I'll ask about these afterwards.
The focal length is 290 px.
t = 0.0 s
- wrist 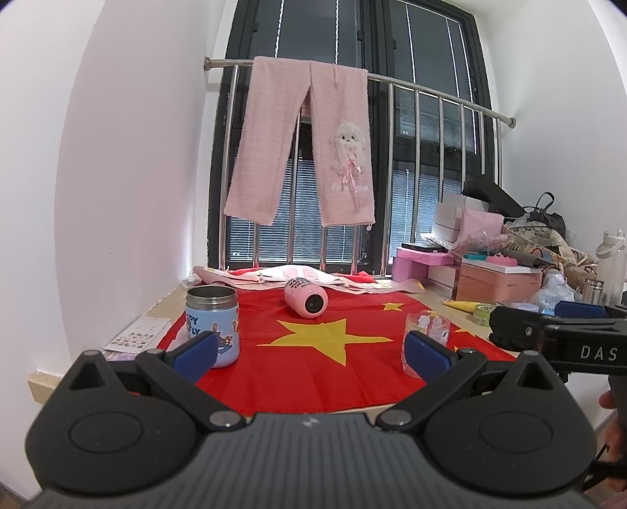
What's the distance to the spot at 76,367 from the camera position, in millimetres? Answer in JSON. {"answer_mm": 68}
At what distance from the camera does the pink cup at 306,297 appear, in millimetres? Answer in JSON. {"answer_mm": 651}
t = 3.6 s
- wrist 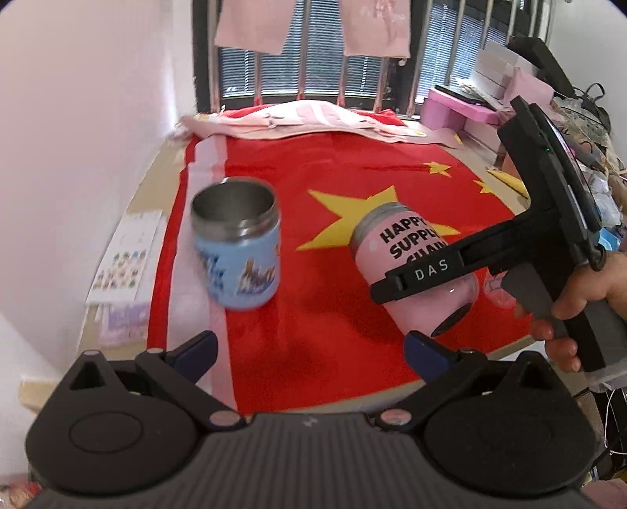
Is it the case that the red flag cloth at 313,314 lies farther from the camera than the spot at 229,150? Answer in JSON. {"answer": false}
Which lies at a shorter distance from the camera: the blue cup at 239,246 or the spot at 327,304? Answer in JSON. {"answer": "blue cup at 239,246"}
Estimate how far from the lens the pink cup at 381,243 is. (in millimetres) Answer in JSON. {"answer_mm": 238}
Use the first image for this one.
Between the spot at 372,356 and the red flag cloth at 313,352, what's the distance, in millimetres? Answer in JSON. {"answer_mm": 102}
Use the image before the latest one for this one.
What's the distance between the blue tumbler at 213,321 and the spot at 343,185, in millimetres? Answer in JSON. {"answer_mm": 764}
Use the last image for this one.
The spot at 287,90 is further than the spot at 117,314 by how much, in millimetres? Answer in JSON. {"answer_mm": 534}
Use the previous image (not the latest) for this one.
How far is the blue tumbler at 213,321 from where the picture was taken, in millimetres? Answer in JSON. {"answer_mm": 388}
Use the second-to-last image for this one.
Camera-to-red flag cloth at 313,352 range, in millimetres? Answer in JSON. {"answer_mm": 487}
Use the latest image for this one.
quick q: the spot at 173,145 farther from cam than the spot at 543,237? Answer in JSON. {"answer": true}
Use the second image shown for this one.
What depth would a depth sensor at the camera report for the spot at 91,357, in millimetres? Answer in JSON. {"answer_mm": 75}
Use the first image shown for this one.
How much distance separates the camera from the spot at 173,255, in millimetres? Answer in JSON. {"answer_mm": 858}
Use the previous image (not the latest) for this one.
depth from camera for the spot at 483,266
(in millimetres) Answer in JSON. {"answer_mm": 743}
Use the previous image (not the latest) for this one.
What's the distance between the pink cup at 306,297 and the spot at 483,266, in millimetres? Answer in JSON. {"answer_mm": 512}
